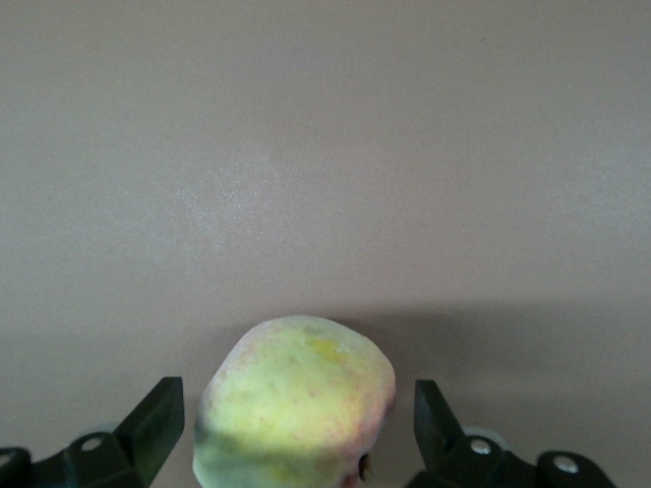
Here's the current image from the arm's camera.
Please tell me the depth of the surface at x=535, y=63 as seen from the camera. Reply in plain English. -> Seen from the camera, the surface at x=535, y=63 lies at a depth of 19.2 centimeters.
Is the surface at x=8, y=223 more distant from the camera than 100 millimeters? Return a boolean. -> true
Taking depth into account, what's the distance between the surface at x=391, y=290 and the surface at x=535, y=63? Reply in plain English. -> The estimated distance from the surface at x=535, y=63 to the surface at x=391, y=290 is 13.3 centimeters.
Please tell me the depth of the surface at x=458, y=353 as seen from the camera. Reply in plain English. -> The surface at x=458, y=353 sits 18.5 centimeters from the camera.
